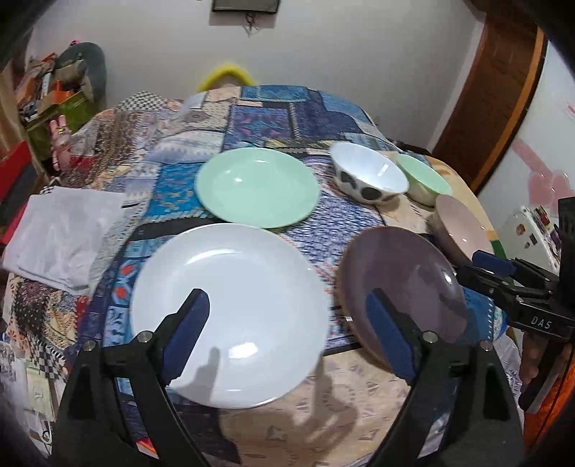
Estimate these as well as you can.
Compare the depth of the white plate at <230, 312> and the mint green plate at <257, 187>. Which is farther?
The mint green plate
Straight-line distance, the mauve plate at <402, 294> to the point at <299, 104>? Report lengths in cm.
68.4 centimetres
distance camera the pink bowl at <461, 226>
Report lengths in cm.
31.8 centimetres
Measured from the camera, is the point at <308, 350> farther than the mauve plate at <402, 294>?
No
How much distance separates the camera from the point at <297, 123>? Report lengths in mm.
620 millimetres
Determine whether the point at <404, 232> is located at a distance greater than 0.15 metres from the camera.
Yes
